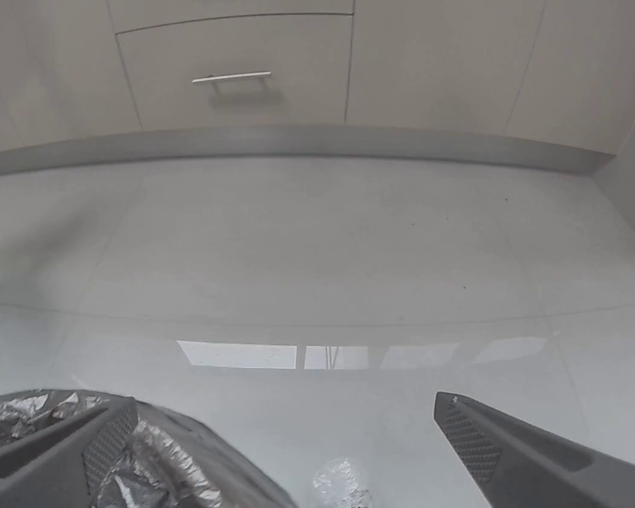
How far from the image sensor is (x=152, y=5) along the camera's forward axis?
1.370 feet

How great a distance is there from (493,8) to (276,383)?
0.733 metres

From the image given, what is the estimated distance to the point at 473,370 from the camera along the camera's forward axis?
419 mm

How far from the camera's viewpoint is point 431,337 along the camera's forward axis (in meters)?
0.452

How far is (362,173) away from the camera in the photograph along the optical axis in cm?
71.7

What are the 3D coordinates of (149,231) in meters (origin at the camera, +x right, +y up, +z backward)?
(-0.331, 0.043, -0.563)

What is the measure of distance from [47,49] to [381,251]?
2.637 feet

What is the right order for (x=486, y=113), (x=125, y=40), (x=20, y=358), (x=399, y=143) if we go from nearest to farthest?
(x=20, y=358)
(x=125, y=40)
(x=486, y=113)
(x=399, y=143)

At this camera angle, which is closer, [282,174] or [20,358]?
[20,358]

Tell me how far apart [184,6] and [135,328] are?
0.561 meters

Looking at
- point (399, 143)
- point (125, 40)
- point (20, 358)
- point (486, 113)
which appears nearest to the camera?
point (20, 358)

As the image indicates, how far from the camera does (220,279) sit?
1.645 feet

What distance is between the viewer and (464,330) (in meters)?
0.463

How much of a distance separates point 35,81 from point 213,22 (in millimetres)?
447

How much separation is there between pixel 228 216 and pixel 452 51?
54.9cm

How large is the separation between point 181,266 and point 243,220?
0.501ft

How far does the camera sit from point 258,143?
0.727 meters

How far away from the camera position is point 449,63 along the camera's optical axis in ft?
1.765

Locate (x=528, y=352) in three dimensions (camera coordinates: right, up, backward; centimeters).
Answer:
(33.4, -15.4, -43.8)

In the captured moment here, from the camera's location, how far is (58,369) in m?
0.364

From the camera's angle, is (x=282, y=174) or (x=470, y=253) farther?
(x=282, y=174)

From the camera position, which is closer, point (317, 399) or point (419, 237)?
point (317, 399)

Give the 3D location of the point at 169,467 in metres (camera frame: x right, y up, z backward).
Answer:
(-0.068, -0.103, -0.122)
